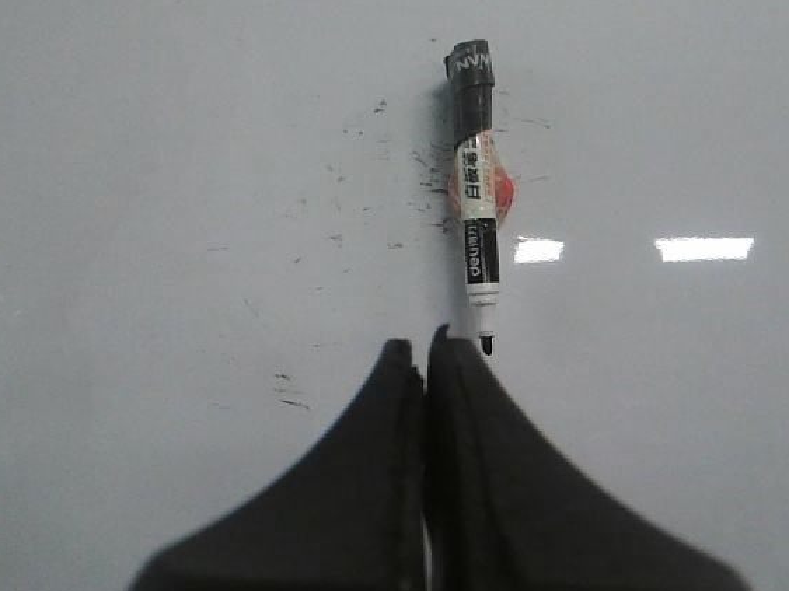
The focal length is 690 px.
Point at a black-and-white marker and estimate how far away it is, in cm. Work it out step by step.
Position in the image: (477, 207)
Opposite edges: (466, 43), (493, 338)
Span in pixels = sqrt((493 - 466)^2 + (338 - 43)^2) = 296 px
True span: about 13.4 cm
Depth = focal length * true span / span in pixels = 690 * 13.4 / 296 = 31.2 cm
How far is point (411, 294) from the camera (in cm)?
32.5
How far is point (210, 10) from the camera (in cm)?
34.0
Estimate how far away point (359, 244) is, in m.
0.327
